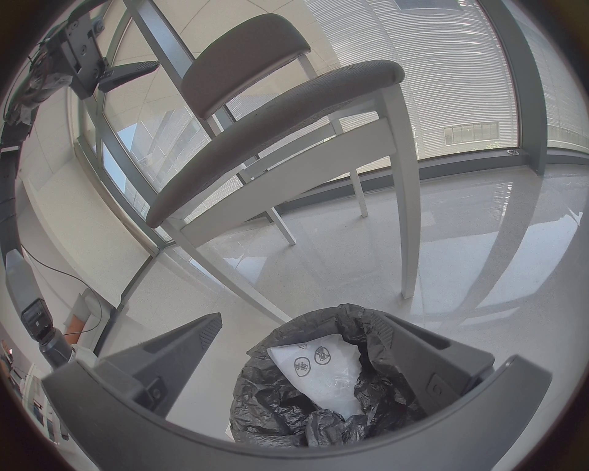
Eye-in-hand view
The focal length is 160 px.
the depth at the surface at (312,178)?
16.3 centimetres
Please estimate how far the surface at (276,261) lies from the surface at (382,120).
63.1 centimetres
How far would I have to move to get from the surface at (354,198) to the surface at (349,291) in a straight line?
47.9 centimetres
